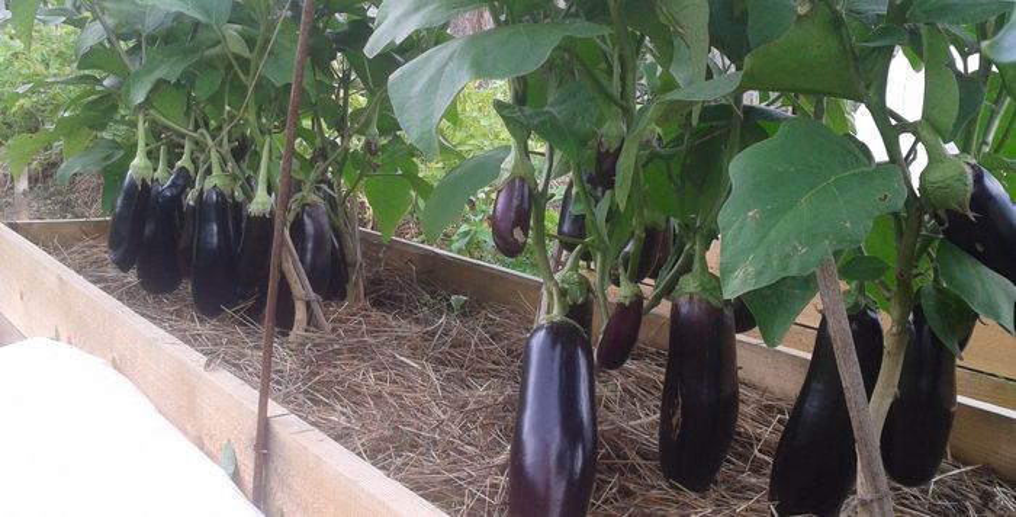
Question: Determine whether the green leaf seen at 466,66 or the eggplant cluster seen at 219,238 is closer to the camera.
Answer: the green leaf

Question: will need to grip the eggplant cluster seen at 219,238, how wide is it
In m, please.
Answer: Approximately 0.41 m.

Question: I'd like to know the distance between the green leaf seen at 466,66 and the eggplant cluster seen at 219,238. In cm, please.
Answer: Roughly 102 cm in a straight line.

